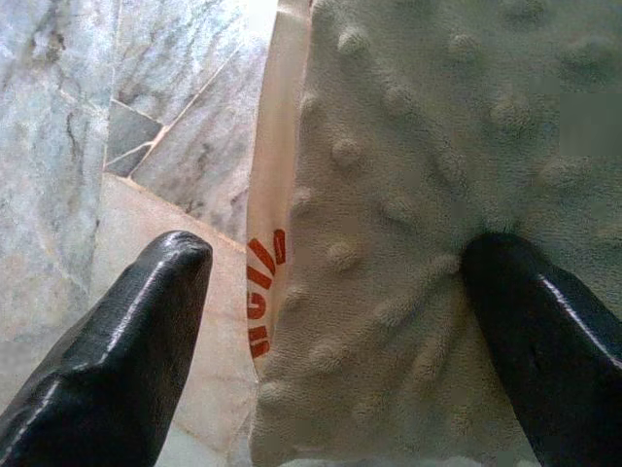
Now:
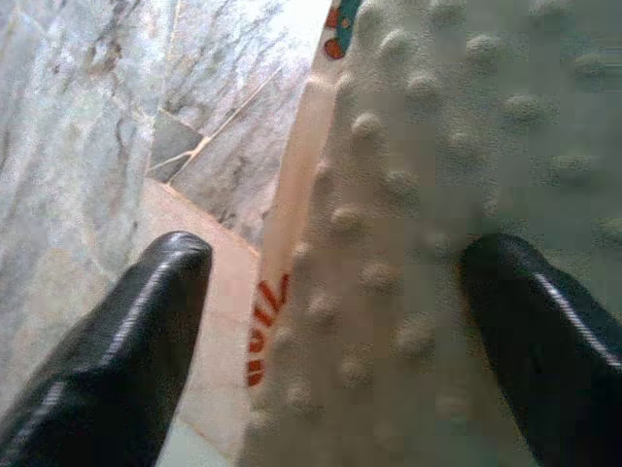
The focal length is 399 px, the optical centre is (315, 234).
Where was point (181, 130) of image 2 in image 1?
[137, 121]
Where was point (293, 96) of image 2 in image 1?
[253, 78]
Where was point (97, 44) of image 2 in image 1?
[36, 35]
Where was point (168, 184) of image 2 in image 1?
[129, 178]
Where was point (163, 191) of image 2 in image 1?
[124, 185]
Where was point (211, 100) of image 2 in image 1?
[167, 88]
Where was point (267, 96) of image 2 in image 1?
[226, 80]
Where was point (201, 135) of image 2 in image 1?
[160, 124]
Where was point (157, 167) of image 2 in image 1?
[116, 161]
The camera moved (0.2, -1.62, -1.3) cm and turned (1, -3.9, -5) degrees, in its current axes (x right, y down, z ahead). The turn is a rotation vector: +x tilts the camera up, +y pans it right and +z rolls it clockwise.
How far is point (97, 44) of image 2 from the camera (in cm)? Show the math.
In image 1: (36, 35)
Lens distortion: small
Corrected for the turn = (36, 35) rotated by (-1, 3.9, 5) degrees = (94, 31)
Disparity in y = 31 - 44 = -13 px
Pixels from centre = 31 - 234 = -203 px
Depth = (focal length · move down - pixels from centre · move ahead) / disparity = (399 · (-1.62) - (-203) · (-1.3)) / (-13) = (-646.38 - 263.9) / (-13) = -910.28 / (-13) = 70.0 cm
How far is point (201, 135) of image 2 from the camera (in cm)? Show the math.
In image 1: (160, 124)
Lens distortion: small
Corrected for the turn = (160, 124) rotated by (-1, 3.9, 5) degrees = (201, 122)
Disparity in y = 122 - 135 = -13 px
Pixels from centre = 122 - 234 = -112 px
Depth = (focal length · move down - pixels from centre · move ahead) / disparity = (399 · (-1.62) - (-112) · (-1.3)) / (-13) = (-646.38 - 145.6) / (-13) = -791.98 / (-13) = 60.9 cm
